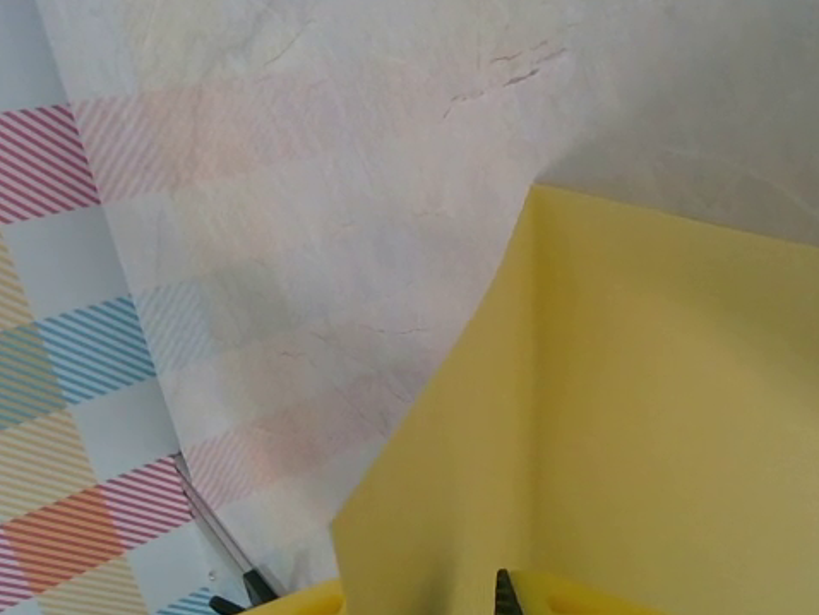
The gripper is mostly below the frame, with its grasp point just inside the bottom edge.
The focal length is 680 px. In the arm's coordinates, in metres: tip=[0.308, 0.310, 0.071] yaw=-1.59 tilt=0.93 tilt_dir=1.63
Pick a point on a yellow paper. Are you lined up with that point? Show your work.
Yellow paper: at (718, 425)
Going straight down, the gripper lands at: (697, 444)
Offset right in the picture: about 0.003 m
Offset up in the picture: about 0.006 m
Picture right, in the arm's axes = (cos(yaw), sin(yaw)) = (cos(-1.59), sin(-1.59)) = (-0.019, -1.000)
Picture up, in the arm's axes = (-sin(yaw), cos(yaw)) = (1.000, -0.019)
Move = offset right * picture right + offset up * picture up = 0.003 * (-0.019, -1.000) + 0.006 * (1.000, -0.019) = (0.006, -0.003) m
Target = tip + move = (0.308, 0.310) + (0.006, -0.003) = (0.314, 0.307) m
Distance to move = sqrt(0.006^2 + (-0.003)^2) = 0.007 m
Lined up (within 0.02 m)? 0.007 < 0.02, so yes
